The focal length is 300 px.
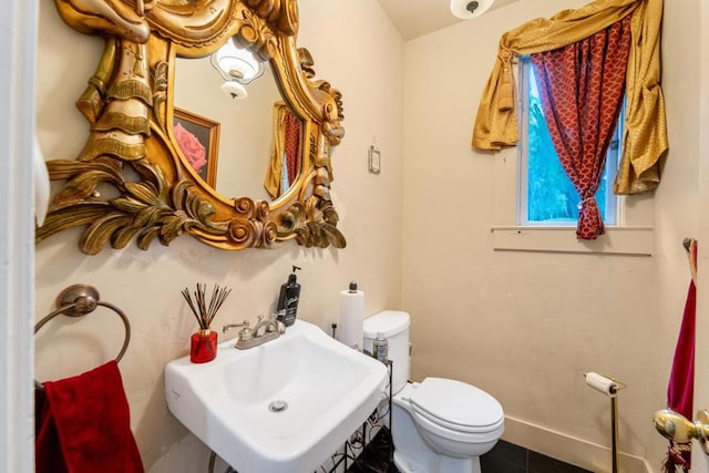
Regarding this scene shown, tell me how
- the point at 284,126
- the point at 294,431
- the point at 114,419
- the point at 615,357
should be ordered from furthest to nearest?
the point at 615,357
the point at 284,126
the point at 294,431
the point at 114,419

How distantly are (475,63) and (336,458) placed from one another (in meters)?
2.33

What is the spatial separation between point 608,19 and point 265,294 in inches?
83.3

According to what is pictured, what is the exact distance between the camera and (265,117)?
111 centimetres

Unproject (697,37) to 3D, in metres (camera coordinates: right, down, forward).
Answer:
(1.16, -0.68, 1.00)

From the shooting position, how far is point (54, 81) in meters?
0.62

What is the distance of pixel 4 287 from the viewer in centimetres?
26

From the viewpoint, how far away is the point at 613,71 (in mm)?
1498

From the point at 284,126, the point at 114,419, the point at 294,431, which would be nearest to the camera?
the point at 114,419

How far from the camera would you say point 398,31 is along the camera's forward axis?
6.56ft

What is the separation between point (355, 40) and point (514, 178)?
1.18 metres

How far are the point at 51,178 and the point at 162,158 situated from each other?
0.75ft

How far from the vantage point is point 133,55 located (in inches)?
28.0

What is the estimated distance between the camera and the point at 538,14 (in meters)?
1.70

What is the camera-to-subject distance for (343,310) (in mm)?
1325

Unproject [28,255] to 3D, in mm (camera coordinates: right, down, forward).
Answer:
(-303, 17, 275)

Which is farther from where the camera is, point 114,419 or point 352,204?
point 352,204

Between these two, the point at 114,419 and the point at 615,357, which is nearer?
the point at 114,419

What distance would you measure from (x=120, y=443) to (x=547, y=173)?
2.12 m

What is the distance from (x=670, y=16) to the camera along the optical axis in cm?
129

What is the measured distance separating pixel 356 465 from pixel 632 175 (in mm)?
1981

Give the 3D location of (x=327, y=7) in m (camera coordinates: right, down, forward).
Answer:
(-0.13, -1.06, 1.37)

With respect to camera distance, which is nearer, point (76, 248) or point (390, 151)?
point (76, 248)
